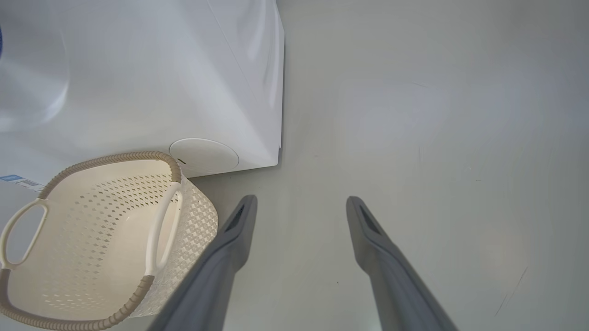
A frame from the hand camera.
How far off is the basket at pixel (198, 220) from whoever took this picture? around 31.6 centimeters
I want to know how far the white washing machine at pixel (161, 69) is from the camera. around 22.1 centimeters
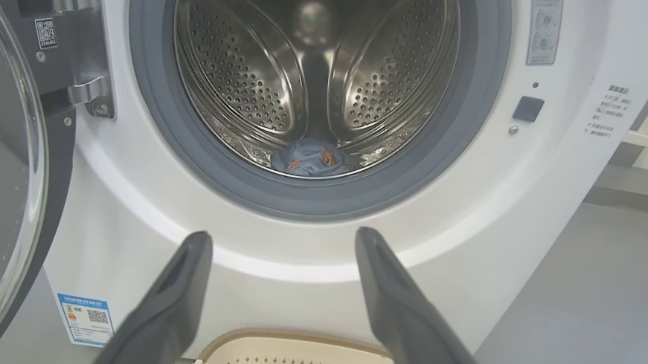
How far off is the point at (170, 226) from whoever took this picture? around 40.2 centimeters
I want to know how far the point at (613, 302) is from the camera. around 87.3 centimeters
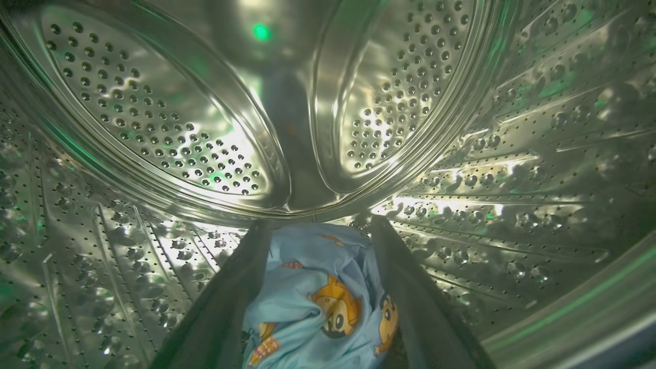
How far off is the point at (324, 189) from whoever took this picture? around 37.4 centimeters
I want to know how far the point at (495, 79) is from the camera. around 27.7 centimeters
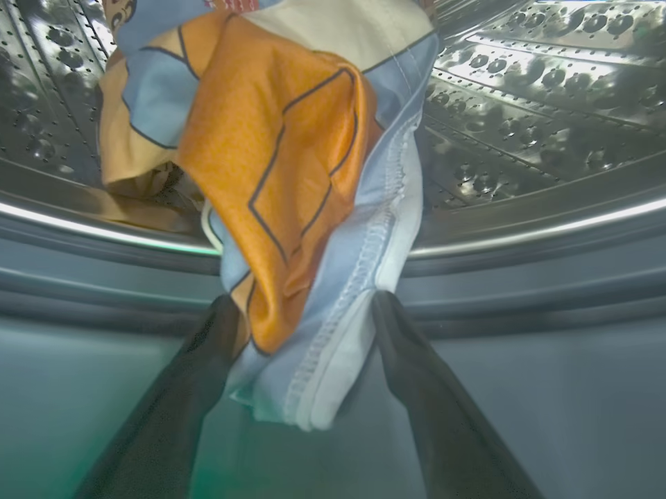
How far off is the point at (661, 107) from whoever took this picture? around 18.5 centimeters
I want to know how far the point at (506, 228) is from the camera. around 11.4 centimeters
